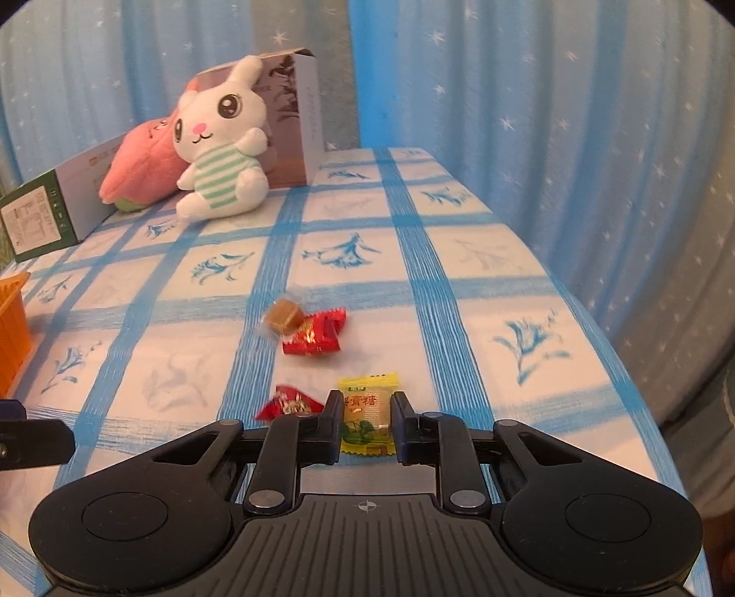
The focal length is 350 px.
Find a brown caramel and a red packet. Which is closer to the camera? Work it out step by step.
Brown caramel: pixel (285, 316), depth ≈ 22.0 cm
Red packet: pixel (317, 334), depth ≈ 19.6 cm
Compare the depths: 19.6 < 22.0
Closer to the camera: red packet
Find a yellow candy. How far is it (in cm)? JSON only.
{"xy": [369, 413], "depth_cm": 13.5}
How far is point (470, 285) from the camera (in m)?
0.25
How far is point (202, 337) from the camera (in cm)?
22.1
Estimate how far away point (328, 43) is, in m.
0.44
